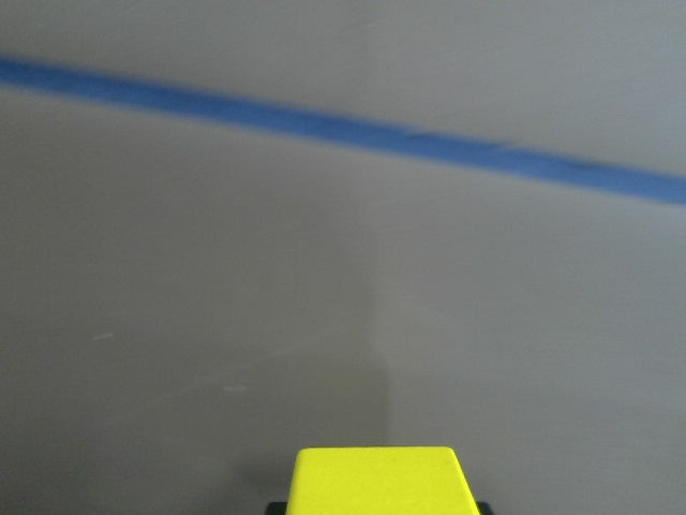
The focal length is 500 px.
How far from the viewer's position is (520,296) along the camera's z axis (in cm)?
17.5

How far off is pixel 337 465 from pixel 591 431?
100mm

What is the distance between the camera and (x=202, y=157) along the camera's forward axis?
16.8 centimetres

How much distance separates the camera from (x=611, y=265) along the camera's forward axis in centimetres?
17.4

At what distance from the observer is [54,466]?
0.182 meters

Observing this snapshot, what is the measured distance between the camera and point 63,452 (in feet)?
0.594

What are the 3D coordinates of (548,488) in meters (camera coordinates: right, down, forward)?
(0.077, 0.085, 0.185)

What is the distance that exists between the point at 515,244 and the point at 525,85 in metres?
0.053

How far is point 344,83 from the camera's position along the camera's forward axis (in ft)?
0.542

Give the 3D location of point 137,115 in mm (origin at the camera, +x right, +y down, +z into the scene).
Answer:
(-69, -48, 166)

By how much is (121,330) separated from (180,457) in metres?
0.051

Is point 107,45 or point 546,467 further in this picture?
point 546,467

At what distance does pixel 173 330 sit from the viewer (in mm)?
176

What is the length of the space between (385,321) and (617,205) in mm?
90

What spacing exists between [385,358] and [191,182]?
0.299 ft

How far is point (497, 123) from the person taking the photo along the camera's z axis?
16.7 centimetres

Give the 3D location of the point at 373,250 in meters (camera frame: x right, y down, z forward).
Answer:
(0.011, -0.003, 0.173)

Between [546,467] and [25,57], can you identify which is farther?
[546,467]

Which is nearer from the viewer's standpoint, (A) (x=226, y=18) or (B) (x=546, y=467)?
(A) (x=226, y=18)

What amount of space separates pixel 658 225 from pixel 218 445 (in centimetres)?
17.4

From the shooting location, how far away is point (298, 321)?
176 millimetres
